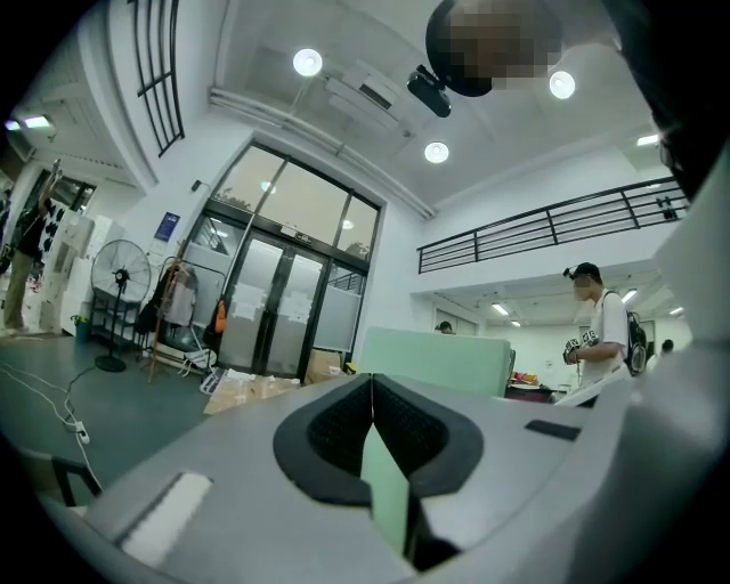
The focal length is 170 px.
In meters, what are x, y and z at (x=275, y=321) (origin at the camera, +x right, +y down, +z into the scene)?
(-1.493, 0.502, 2.590)

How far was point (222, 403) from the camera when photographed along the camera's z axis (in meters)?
1.299

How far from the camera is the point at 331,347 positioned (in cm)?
312.5

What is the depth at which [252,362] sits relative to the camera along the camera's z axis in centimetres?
231.1

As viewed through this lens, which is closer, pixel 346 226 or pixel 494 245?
pixel 494 245

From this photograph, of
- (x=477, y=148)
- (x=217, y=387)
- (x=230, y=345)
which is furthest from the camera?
(x=477, y=148)

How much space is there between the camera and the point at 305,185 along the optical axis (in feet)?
10.214

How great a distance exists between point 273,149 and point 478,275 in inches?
186.39

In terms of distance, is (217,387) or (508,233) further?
(508,233)

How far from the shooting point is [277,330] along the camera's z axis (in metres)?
2.592

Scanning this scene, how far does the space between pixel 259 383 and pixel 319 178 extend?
13.243ft

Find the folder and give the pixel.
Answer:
[439,359]

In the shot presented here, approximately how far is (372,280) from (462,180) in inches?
132.25

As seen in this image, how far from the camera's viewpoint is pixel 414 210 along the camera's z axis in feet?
13.906

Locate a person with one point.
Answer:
(597,329)

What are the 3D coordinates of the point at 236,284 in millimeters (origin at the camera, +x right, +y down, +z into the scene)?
(-2034, -90, 2313)

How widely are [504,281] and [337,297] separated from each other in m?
2.970

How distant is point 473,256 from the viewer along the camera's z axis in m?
3.007

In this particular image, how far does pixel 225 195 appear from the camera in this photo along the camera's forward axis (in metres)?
2.256
